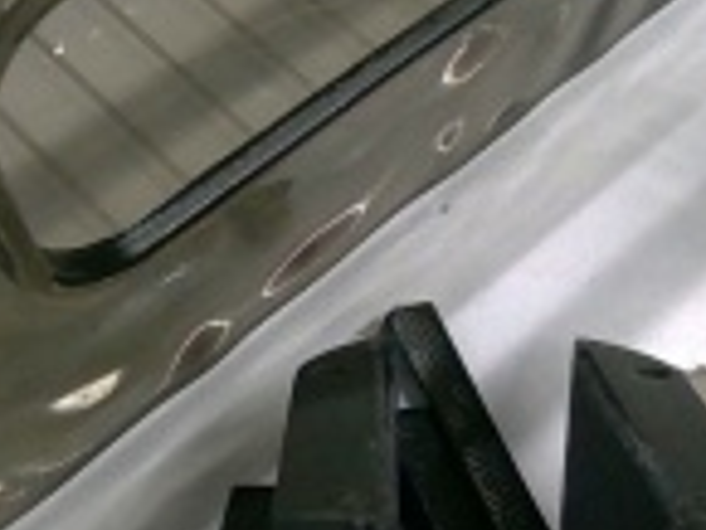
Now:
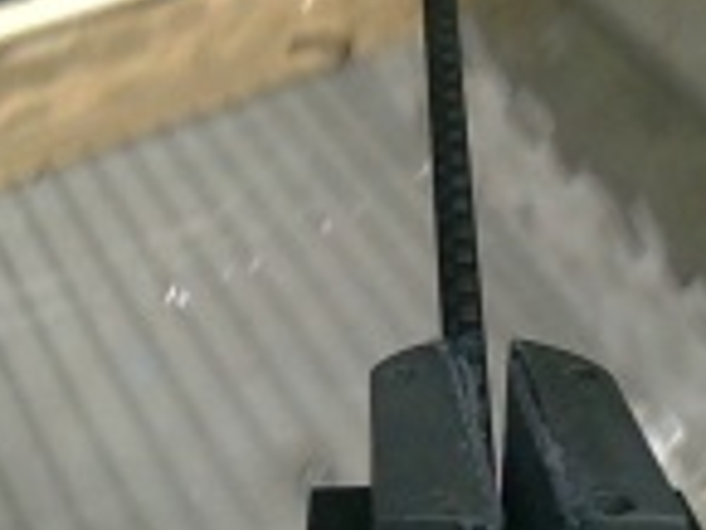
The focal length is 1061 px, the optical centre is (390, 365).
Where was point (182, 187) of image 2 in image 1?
out of view
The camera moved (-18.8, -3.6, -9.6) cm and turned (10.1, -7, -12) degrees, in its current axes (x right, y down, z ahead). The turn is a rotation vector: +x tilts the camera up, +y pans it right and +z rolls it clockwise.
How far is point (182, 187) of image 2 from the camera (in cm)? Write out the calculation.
Same point in image 1: out of view, so can't triangulate
Depth: about 27.1 cm
